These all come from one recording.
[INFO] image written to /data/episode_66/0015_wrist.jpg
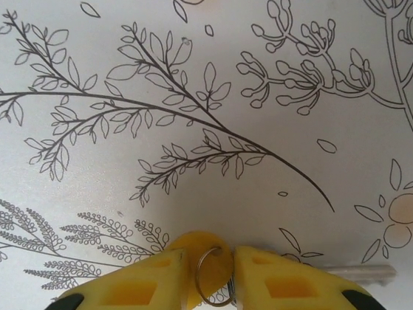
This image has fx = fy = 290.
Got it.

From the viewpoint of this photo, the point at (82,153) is 9 cm away.
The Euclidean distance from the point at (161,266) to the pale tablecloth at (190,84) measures 5 cm.
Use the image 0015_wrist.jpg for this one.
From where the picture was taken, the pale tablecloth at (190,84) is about 8 cm away.
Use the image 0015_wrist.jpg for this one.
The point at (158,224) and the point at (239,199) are 3 cm apart.
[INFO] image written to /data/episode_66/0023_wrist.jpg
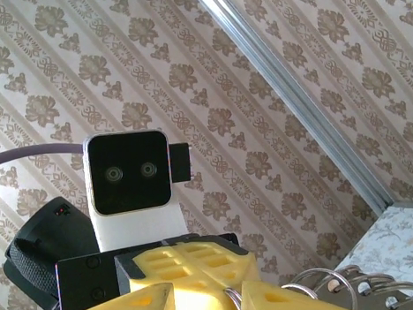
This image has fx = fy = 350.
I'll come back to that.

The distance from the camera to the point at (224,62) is 83 cm.
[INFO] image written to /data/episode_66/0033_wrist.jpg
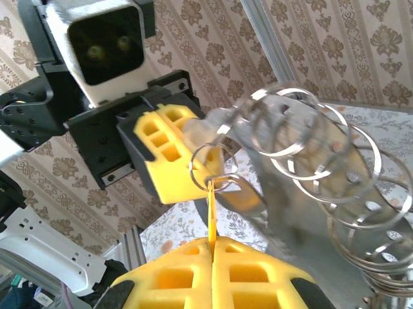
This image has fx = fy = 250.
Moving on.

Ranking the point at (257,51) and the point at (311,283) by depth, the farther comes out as the point at (257,51).
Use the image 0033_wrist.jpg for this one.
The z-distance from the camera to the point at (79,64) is 14 cm.
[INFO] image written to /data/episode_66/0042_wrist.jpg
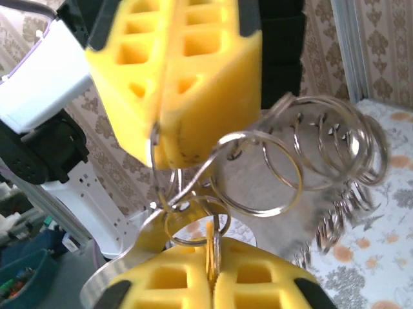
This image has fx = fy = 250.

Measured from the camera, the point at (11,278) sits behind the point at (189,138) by 73 cm.
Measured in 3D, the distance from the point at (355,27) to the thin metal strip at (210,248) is 86 cm.
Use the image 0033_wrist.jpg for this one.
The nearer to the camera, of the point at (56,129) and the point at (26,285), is the point at (56,129).
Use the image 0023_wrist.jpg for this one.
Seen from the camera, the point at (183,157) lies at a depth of 20 cm.
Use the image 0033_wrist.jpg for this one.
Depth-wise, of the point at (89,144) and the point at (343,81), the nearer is the point at (89,144).
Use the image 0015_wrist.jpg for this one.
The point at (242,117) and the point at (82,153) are 5 cm apart.
